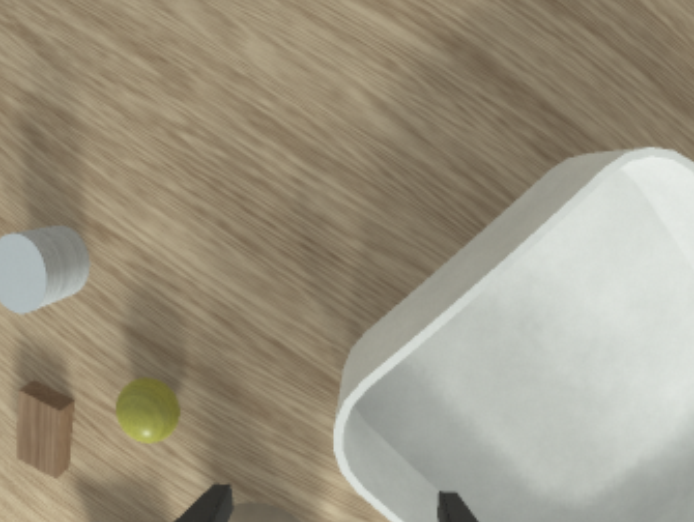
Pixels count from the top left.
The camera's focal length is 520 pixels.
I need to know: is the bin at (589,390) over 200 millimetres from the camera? Yes.
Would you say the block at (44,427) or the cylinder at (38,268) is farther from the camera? The block.
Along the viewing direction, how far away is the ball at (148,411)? Roughly 273 millimetres.
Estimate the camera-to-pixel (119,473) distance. Roughly 323 millimetres.
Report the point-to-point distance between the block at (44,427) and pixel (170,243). Roughly 159 millimetres.
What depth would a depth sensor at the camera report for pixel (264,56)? Roughly 276 millimetres.
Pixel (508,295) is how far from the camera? Roughly 286 millimetres.
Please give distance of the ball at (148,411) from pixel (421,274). Roughly 175 millimetres.
